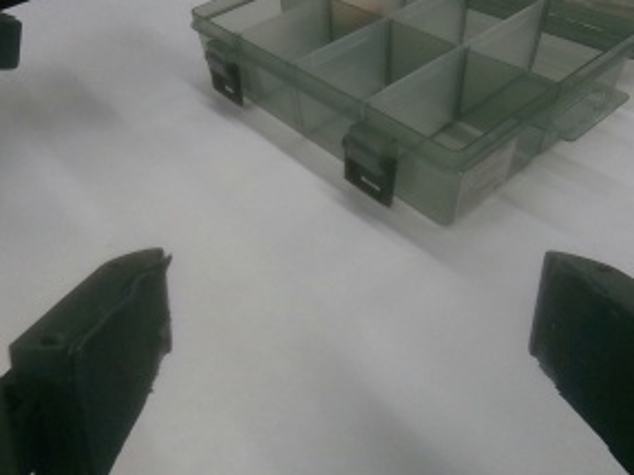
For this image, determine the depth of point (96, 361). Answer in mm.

66 mm

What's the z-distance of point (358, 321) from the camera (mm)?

179 mm

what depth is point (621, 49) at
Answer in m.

0.210 m

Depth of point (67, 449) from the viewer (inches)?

2.5 in

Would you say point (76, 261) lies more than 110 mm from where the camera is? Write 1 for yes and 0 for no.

1

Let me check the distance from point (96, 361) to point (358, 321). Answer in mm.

124 mm

